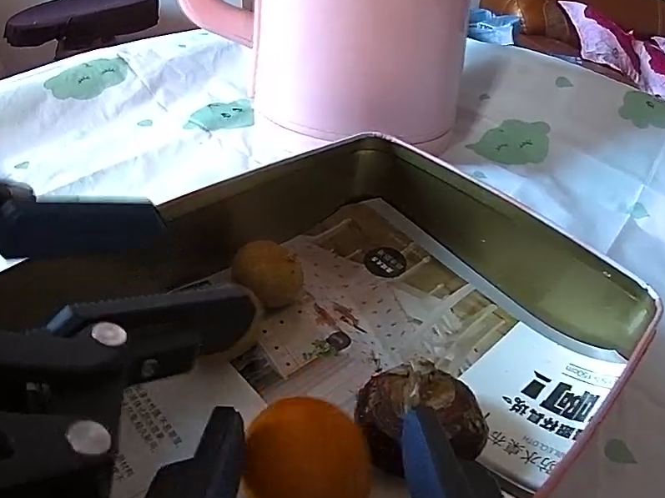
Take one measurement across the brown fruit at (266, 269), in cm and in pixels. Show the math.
Physical size ~ 2.8 cm
Edge pixels: (240, 249), (299, 295)
Size in the image = sqrt((299 - 240)**2 + (295 - 249)**2) = 75 px
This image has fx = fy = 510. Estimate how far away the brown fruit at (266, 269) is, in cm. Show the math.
Depth = focal length * physical size / size in the image = 510 * 2.8 / 75 = 19.0 cm
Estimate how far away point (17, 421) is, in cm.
6.6
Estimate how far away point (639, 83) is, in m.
1.897
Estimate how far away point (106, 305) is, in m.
0.102
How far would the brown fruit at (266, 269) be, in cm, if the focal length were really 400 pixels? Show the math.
Depth = focal length * physical size / size in the image = 400 * 2.8 / 75 = 14.9 cm
